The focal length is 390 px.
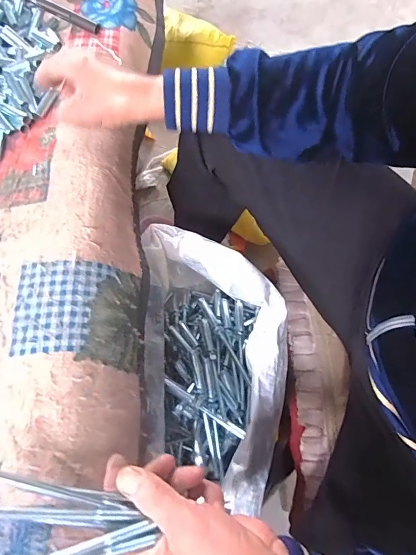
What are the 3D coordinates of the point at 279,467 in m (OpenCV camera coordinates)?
(0.088, 0.228, 0.504)

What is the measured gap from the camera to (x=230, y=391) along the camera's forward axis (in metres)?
0.514

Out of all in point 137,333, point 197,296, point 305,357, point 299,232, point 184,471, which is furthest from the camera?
point 197,296

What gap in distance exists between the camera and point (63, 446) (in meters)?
0.308

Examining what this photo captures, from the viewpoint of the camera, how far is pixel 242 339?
54.5 cm

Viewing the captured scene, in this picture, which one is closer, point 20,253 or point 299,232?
point 20,253

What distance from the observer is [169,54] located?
3.583 feet

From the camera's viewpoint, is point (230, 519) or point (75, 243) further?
point (75, 243)

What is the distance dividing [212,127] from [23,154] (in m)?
0.222

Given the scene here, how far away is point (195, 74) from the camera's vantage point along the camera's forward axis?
0.353m

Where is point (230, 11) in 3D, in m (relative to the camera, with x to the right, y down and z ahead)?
(0.087, -1.042, 1.398)

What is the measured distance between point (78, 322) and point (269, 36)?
4.636 feet

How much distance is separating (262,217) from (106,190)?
0.203 metres

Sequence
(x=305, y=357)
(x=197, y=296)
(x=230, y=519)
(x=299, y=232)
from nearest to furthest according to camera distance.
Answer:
(x=230, y=519)
(x=299, y=232)
(x=305, y=357)
(x=197, y=296)

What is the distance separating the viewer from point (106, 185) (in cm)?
41.0

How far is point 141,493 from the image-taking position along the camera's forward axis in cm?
28.6

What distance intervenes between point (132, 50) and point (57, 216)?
0.991 ft

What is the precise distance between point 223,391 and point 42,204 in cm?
31.3

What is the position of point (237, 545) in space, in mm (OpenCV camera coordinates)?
(17, 156, 250)

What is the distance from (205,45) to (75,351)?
1090 millimetres

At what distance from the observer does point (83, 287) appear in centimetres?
35.8

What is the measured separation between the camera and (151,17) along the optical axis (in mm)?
594

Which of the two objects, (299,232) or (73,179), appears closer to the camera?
(73,179)
